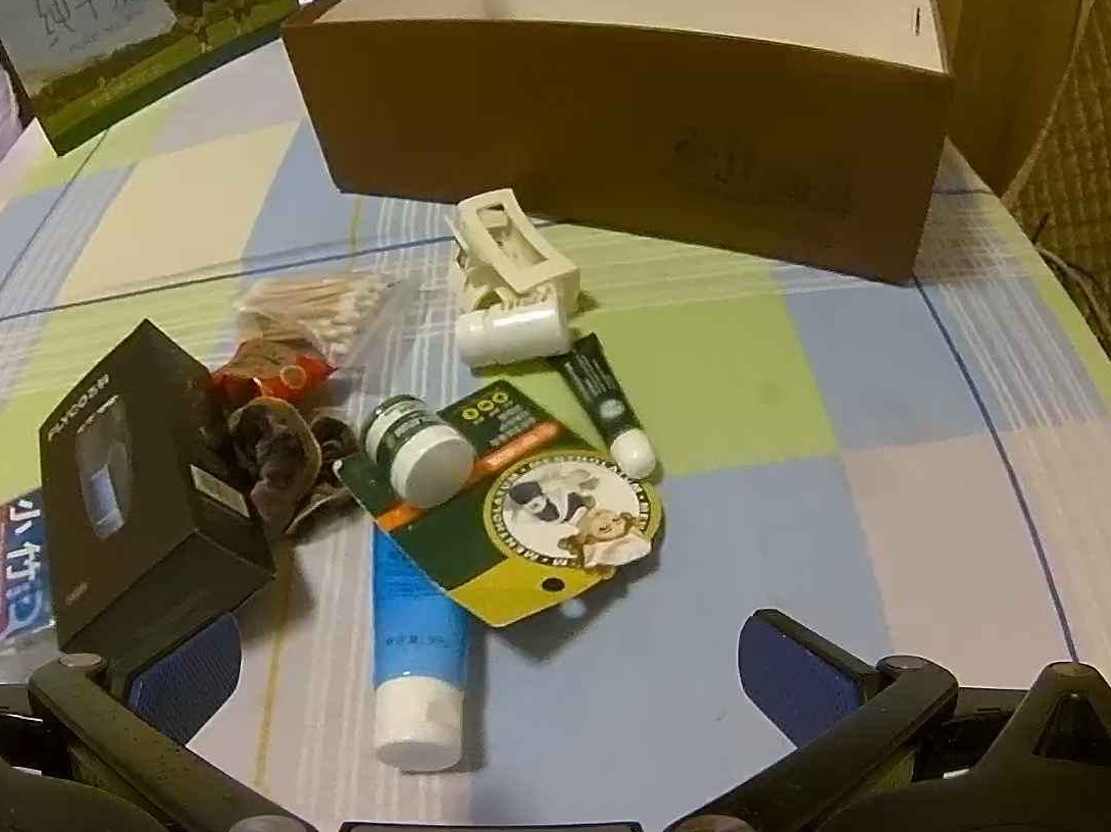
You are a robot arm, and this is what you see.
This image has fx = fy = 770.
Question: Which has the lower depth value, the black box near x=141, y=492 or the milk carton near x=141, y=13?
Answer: black box

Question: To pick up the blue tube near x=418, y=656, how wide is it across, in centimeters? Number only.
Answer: 3.2

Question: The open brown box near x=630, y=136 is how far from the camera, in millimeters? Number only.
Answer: 341

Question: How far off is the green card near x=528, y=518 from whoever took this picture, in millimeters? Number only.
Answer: 281

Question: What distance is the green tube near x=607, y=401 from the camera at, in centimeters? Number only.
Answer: 30.7

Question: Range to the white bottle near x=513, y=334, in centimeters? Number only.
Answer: 32.9

